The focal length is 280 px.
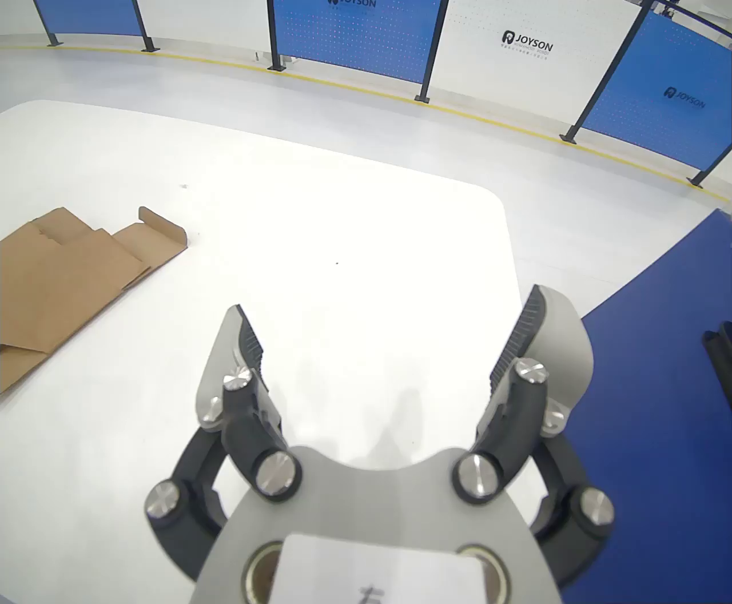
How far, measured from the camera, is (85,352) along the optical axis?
221 mm

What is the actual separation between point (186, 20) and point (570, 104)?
3.777 metres

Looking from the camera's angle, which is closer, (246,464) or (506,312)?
(246,464)

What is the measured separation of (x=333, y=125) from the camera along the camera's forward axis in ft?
7.067

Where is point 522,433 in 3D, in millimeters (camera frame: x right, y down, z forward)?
(36, 35, 68)

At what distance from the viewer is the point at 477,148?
87.91 inches

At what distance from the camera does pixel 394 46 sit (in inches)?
92.73

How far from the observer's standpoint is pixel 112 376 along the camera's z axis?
21.4 centimetres

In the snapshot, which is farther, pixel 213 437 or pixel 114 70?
pixel 114 70

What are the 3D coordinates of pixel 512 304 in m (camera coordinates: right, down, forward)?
(0.162, 0.015, 0.328)

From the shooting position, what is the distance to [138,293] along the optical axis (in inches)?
10.41

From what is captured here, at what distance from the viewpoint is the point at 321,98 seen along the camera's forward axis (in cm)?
243.4

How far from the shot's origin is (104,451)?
0.600ft

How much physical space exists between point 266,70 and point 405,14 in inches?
58.35

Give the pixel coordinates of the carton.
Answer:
(62, 279)

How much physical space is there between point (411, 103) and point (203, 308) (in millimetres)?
3030

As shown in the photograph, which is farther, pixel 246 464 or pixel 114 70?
pixel 114 70

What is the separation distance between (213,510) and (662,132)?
360.4 centimetres
